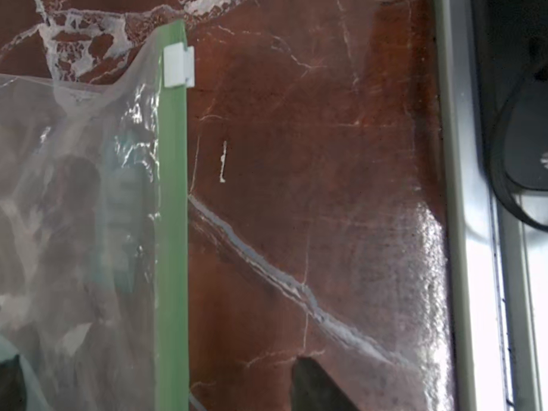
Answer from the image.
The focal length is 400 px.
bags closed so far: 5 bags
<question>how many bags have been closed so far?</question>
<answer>5 bags have been closed so far.</answer>
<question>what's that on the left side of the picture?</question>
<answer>it's a clear plastic zip bag with a green strip and a white slider.</answer>
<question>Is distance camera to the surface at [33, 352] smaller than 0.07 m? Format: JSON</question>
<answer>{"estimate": false}</answer>
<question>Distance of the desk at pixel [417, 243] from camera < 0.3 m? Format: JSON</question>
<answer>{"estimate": true}</answer>
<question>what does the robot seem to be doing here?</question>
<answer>probably handling a zip bag</answer>
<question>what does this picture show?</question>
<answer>a clear plastic bag with a green zip edge lies on a reddish-brown marbled surface, with a silver and black object along the right side.</answer>
